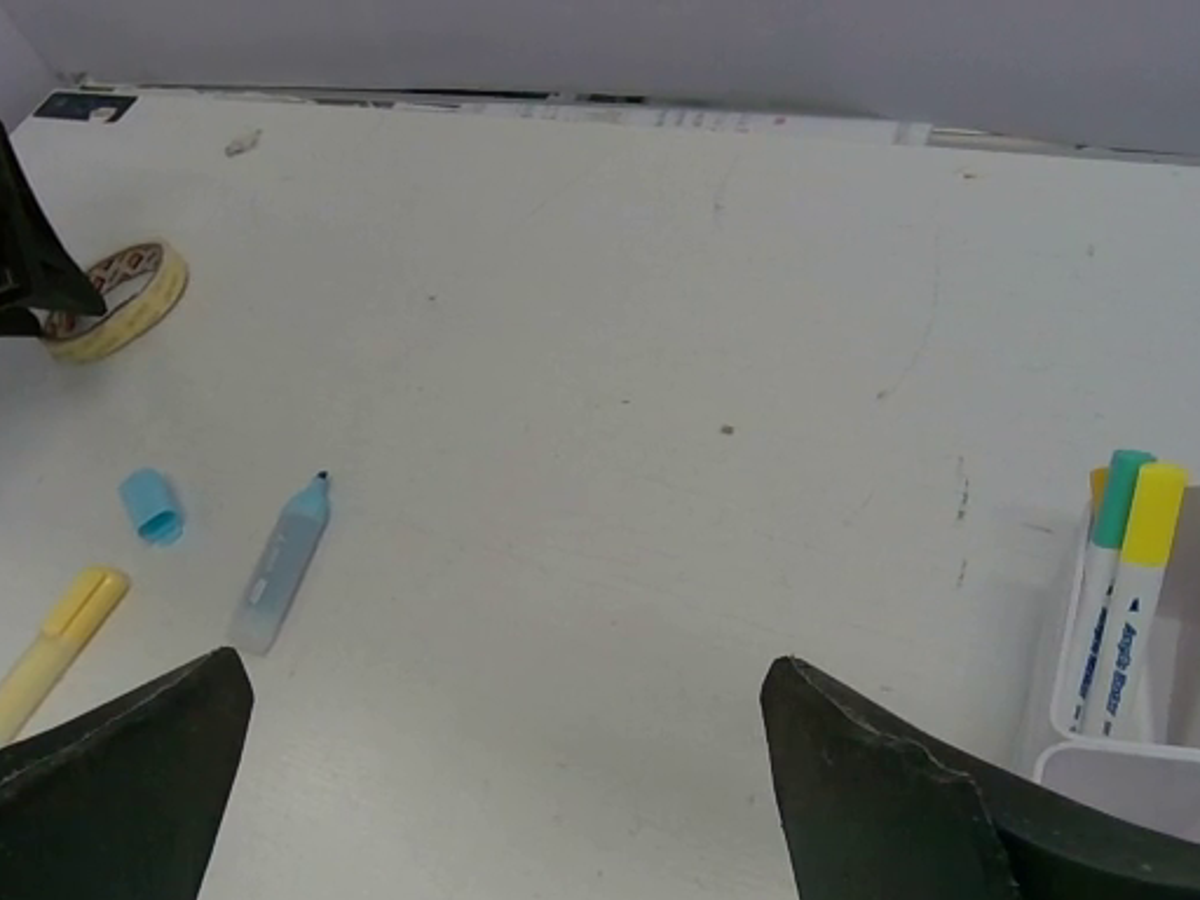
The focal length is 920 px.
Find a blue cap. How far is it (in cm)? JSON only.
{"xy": [151, 505], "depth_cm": 49.2}
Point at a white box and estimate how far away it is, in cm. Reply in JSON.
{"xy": [1163, 755], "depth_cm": 24.8}
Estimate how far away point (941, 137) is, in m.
0.527
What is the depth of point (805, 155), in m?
0.530
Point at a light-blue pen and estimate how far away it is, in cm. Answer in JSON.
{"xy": [280, 563], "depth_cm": 45.6}
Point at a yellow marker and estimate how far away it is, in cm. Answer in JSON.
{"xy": [45, 662], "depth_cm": 46.5}
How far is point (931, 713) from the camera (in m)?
0.354
